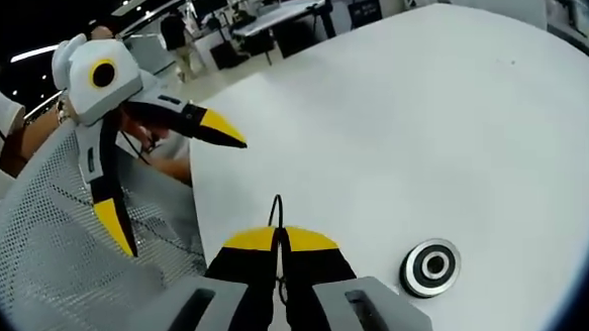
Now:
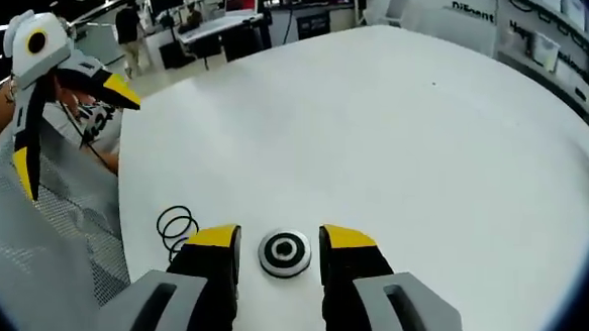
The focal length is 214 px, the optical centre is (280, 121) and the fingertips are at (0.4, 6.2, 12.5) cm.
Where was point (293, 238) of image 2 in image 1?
[446, 252]
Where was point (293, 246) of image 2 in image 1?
[445, 261]
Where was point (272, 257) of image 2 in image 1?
[420, 274]
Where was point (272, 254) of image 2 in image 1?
[421, 271]
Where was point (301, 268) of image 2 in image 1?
[446, 287]
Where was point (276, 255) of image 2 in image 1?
[426, 272]
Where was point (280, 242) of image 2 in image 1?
[432, 256]
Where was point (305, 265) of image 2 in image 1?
[451, 284]
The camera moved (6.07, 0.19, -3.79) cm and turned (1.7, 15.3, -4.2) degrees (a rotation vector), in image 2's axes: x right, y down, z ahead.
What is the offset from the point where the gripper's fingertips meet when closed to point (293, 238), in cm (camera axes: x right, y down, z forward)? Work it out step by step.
Same point in image 1: (446, 252)
Lens distortion: too large to triangulate
Depth ≈ 15.0 cm
Right of the camera ≈ 1.0 cm
Down from the camera ≈ 9.3 cm
From the fingertips = (right, down, depth) - fingertips = (1.0, 9.3, 15.0) - (0.4, 6.2, 12.5) = (0.6, 3.1, 2.5) cm
Between the fingers? no
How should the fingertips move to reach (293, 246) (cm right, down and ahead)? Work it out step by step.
Same point in image 1: (445, 261)
Lens distortion: too large to triangulate
Depth ≈ 14.3 cm
Right of the camera ≈ 1.0 cm
Down from the camera ≈ 9.6 cm
From the fingertips = (right, down, depth) - fingertips = (1.0, 9.6, 14.3) - (0.4, 6.2, 12.5) = (0.6, 3.4, 1.8) cm
Between the fingers? no
